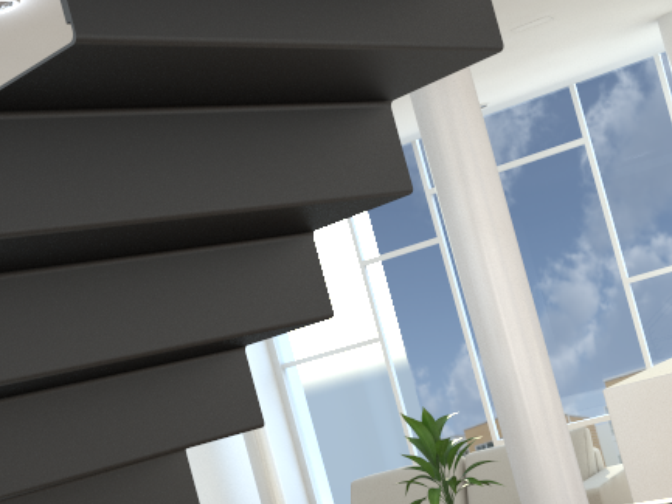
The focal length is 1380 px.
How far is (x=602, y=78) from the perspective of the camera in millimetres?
8262

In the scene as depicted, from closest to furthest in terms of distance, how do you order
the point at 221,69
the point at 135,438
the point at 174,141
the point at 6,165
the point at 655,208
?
the point at 6,165
the point at 221,69
the point at 174,141
the point at 135,438
the point at 655,208

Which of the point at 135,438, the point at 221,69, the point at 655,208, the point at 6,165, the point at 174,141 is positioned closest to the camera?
the point at 6,165

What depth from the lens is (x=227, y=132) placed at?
213 cm

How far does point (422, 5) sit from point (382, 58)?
0.37ft

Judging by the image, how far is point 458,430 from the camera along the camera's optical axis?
28.3ft

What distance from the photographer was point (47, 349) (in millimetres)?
2064

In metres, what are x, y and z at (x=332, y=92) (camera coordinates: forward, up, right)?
(2.26, 0.26, -0.01)

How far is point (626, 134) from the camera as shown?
26.9ft

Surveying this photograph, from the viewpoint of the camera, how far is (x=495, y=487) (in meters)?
6.61

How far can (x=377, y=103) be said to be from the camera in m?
2.44

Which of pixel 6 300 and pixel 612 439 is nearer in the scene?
pixel 6 300

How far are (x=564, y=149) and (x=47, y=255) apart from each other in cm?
659

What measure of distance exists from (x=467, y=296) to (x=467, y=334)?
5375 millimetres

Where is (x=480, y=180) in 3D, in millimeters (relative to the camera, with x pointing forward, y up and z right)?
(3199, 159, 325)

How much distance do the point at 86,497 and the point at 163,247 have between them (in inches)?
26.1

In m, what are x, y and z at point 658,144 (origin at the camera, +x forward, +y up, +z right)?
(8.14, 0.60, 1.83)

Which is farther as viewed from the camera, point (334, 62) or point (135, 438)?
point (135, 438)

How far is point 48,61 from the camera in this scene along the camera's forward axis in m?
1.65

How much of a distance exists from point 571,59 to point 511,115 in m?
0.98

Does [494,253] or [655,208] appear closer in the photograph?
[494,253]

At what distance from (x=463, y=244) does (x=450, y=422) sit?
5.56m

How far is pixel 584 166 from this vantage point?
8.31 m
